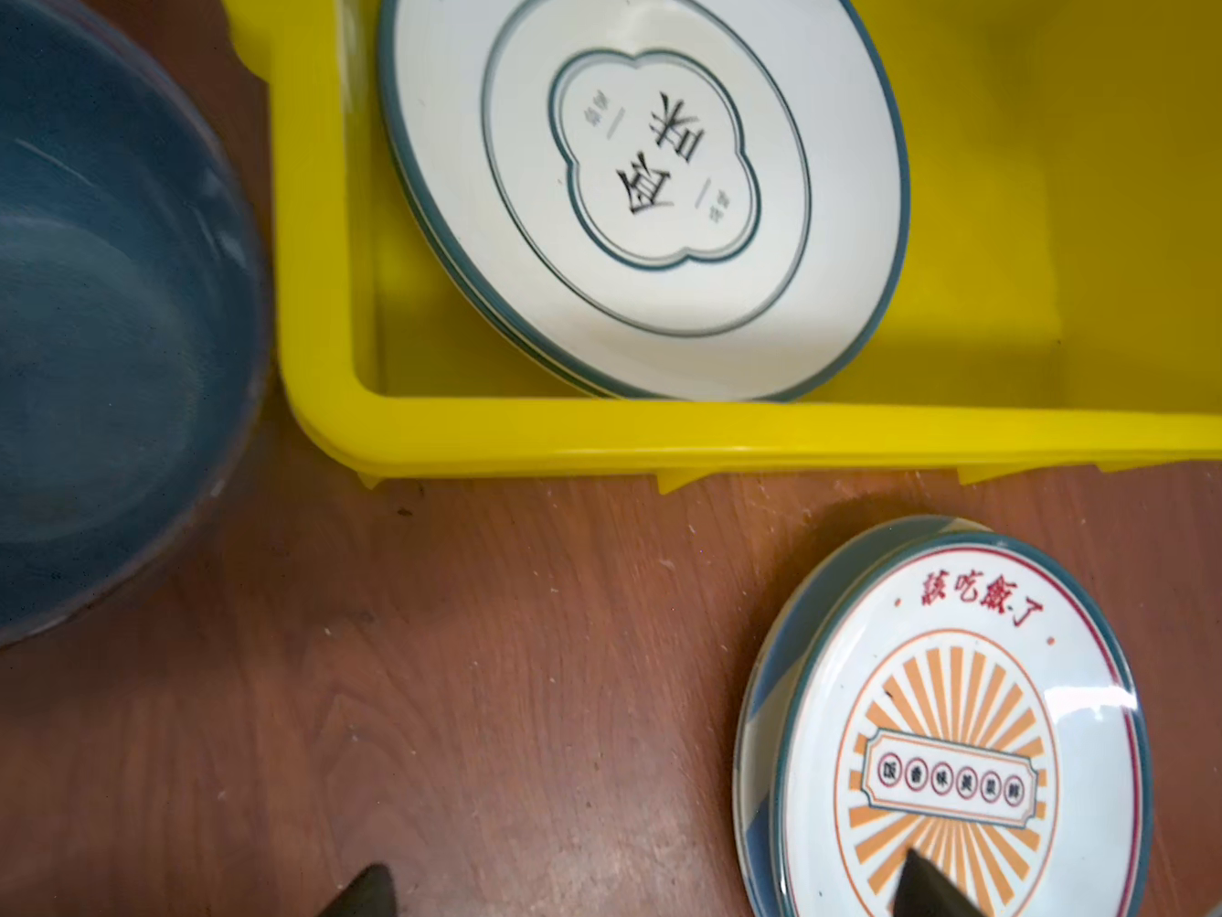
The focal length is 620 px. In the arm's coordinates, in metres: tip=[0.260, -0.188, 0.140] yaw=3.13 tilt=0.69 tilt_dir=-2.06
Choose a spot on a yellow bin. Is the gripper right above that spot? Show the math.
Yellow bin: at (1099, 326)
Going straight down, the gripper lands at: (512, 747)
Error right in the picture ≈ 0.288 m
Error up in the picture ≈ 0.178 m
Picture right, in the arm's axes = (cos(yaw), sin(yaw)) = (cos(3.13), sin(3.13)) = (-1.000, 0.012)
Picture up, in the arm's axes = (-sin(yaw), cos(yaw)) = (-0.012, -1.000)
Move = error right × picture right + error up × picture up = 0.288 × (-1.000, 0.012) + 0.178 × (-0.012, -1.000) = (-0.290, -0.175) m
Goal = tip + move = (0.260, -0.188) + (-0.290, -0.175) = (-0.030, -0.363) m
Length of the move = √((-0.290)² + (-0.175)²) = 0.339 m
Lined up (within 0.02 m)? 0.339 ≥ 0.02, so no
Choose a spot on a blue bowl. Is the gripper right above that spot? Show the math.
Blue bowl: at (27, 277)
Going straight down, the gripper lands at: (512, 747)
Error right in the picture ≈ -0.137 m
Error up in the picture ≈ 0.128 m
Picture right, in the arm's axes = (cos(yaw), sin(yaw)) = (cos(3.13), sin(3.13)) = (-1.000, 0.012)
Picture up, in the arm's axes = (-sin(yaw), cos(yaw)) = (-0.012, -1.000)
Move = error right × picture right + error up × picture up = -0.137 × (-1.000, 0.012) + 0.128 × (-0.012, -1.000) = (0.135, -0.130) m
Goal = tip + move = (0.260, -0.188) + (0.135, -0.130) = (0.395, -0.318) m
Length of the move = √(0.135² + (-0.130)²) = 0.187 m
Lined up (within 0.02 m)? 0.187 ≥ 0.02, so no
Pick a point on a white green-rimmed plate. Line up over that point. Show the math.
White green-rimmed plate: at (649, 140)
Going straight down, the gripper lands at: (512, 747)
Error right in the picture ≈ 0.042 m
Error up in the picture ≈ 0.207 m
Picture right, in the arm's axes = (cos(yaw), sin(yaw)) = (cos(3.13), sin(3.13)) = (-1.000, 0.012)
Picture up, in the arm's axes = (-sin(yaw), cos(yaw)) = (-0.012, -1.000)
Move = error right × picture right + error up × picture up = 0.042 × (-1.000, 0.012) + 0.207 × (-0.012, -1.000) = (-0.044, -0.206) m
Goal = tip + move = (0.260, -0.188) + (-0.044, -0.206) = (0.216, -0.394) m
Length of the move = √((-0.044)² + (-0.206)²) = 0.211 m
Lined up before the move (within 0.02 m)? 0.211 ≥ 0.02, so no
